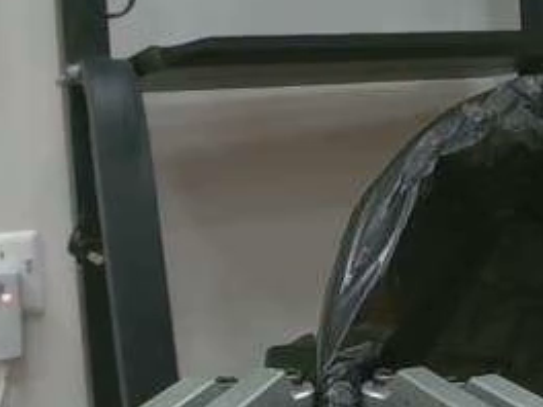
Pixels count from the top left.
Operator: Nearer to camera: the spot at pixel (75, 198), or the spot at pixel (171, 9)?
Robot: the spot at pixel (75, 198)
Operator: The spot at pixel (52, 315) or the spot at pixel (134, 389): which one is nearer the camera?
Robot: the spot at pixel (134, 389)
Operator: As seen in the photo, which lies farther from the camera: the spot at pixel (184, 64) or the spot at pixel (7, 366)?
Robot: the spot at pixel (7, 366)
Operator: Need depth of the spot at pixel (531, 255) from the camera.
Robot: 26.5cm
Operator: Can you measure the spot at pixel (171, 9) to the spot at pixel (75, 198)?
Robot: 26.5cm
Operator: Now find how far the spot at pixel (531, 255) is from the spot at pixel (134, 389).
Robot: 37.9cm
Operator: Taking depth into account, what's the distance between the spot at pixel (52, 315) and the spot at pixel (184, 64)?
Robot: 37.6cm
